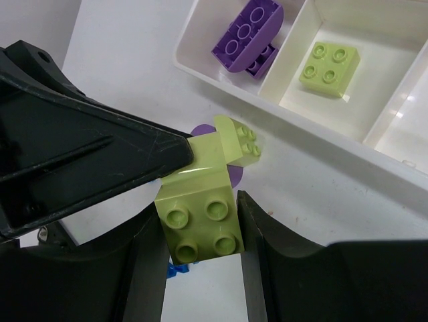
The tray at (314, 129) sideways from the fingers: how far in inches? Count left as positive. Answer: -2.6
I need to know whether the yellow-green held brick at (203, 231) is less than 4 inches from the hand's fingertips. Reply YES or NO. Answer: YES
Guess how far the tray at (314, 129) is from the lens. Answer in inches. Answer: 6.3
